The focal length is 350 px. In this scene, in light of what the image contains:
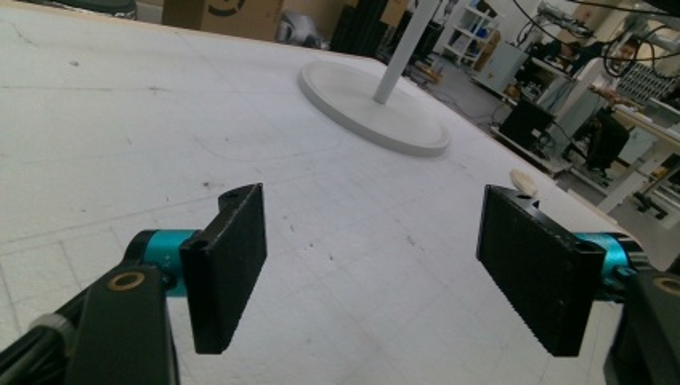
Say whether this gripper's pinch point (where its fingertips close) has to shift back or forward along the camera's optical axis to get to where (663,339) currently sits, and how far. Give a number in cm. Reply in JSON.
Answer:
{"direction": "back", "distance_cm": 6.1}

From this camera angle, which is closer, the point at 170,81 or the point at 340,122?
the point at 170,81

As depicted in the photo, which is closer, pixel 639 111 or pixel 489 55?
pixel 639 111

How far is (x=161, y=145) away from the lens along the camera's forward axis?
0.741 ft

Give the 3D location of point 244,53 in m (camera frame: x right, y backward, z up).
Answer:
(-0.115, -0.417, 0.166)

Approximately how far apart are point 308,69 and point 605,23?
4452 mm

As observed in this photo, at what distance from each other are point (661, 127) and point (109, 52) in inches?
119.08

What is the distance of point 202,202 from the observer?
20.2 cm

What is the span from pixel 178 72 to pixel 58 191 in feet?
0.591

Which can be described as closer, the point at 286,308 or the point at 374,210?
the point at 286,308

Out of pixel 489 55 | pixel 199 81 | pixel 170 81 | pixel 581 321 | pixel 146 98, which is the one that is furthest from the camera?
pixel 489 55

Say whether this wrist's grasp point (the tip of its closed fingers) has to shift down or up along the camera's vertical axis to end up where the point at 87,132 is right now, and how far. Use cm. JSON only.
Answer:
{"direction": "up", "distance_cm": 4.3}

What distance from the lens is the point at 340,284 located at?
0.196 metres

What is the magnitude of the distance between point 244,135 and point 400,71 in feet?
0.751

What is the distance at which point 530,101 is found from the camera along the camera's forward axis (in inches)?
109.72

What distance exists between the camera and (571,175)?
10.364ft

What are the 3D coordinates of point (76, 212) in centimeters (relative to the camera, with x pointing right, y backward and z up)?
(-12.5, -16.4, -1.0)

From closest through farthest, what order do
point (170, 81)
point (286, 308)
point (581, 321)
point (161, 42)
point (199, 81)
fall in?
point (581, 321) → point (286, 308) → point (170, 81) → point (199, 81) → point (161, 42)

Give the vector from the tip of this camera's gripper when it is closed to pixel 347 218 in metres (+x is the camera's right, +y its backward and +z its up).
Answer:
(-0.005, -0.133, -0.011)

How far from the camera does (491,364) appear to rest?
19.5 cm

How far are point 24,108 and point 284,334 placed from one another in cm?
20.1

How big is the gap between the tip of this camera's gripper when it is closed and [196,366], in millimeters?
89

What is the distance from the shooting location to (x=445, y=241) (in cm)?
27.4

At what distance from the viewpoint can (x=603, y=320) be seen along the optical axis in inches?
11.03

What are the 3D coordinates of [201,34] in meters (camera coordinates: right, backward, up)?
(-0.164, -0.409, 0.186)

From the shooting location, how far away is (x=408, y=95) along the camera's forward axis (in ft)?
1.731

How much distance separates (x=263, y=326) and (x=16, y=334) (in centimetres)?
8.6
